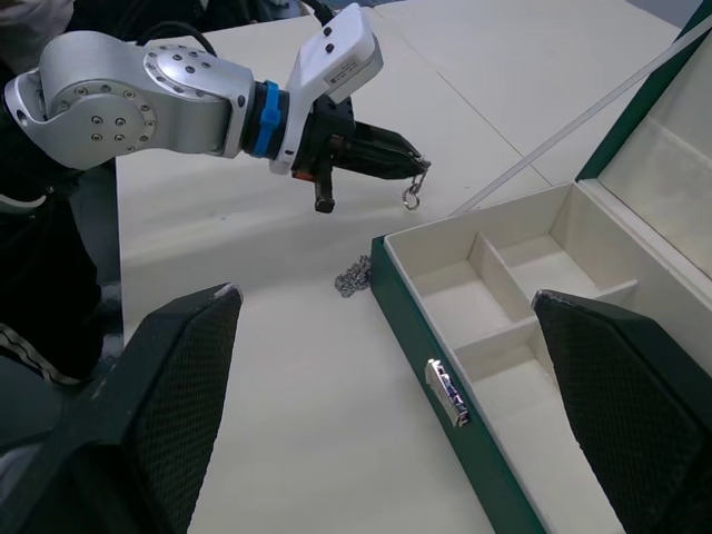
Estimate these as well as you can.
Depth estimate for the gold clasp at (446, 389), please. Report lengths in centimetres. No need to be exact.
Roughly 23 centimetres.
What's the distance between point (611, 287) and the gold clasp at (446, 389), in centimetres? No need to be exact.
17 centimetres or so.
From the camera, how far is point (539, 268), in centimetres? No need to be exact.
Maybe 34 centimetres.
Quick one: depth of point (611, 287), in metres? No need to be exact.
The camera is 0.31 metres from point (611, 287).
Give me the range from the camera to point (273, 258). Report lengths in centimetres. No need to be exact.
Estimated at 36 centimetres.
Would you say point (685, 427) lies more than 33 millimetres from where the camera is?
Yes
